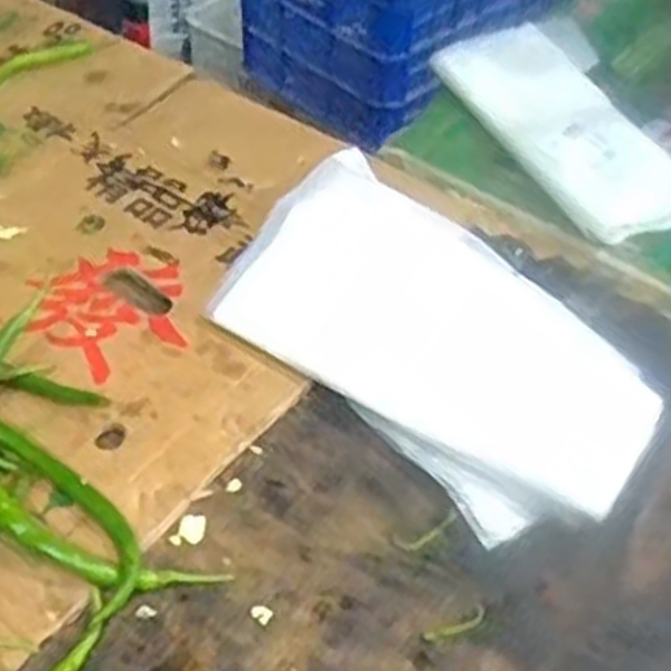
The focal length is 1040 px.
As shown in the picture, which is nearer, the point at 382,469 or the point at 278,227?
the point at 382,469

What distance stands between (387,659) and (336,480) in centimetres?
12.7

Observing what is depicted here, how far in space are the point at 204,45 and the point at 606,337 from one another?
4.910 feet

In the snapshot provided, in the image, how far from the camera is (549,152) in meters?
0.902

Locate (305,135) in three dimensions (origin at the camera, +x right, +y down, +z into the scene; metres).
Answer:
(-0.027, -0.176, 0.911)

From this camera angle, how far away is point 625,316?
31.90 inches

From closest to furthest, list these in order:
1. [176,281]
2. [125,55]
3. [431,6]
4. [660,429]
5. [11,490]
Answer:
[11,490], [660,429], [176,281], [125,55], [431,6]

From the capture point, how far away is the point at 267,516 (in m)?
0.677

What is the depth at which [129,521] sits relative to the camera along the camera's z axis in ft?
2.172

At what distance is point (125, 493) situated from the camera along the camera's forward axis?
2.206ft

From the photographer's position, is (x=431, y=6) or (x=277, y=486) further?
(x=431, y=6)

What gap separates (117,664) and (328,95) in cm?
137.2

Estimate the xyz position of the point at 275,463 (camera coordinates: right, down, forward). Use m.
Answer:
(-0.041, 0.087, 0.702)

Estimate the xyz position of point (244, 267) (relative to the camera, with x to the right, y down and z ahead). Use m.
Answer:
(-0.071, -0.053, 0.805)

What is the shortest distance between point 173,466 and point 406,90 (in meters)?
1.162

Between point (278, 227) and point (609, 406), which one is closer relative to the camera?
point (609, 406)

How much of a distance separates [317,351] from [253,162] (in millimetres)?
229

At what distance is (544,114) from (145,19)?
56.66 inches

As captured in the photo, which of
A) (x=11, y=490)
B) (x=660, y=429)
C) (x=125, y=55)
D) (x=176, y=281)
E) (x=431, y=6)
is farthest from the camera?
(x=431, y=6)

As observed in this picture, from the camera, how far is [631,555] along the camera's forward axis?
66.8cm

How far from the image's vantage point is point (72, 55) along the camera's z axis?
983mm

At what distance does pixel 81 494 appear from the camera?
0.660m

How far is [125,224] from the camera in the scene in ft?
2.783
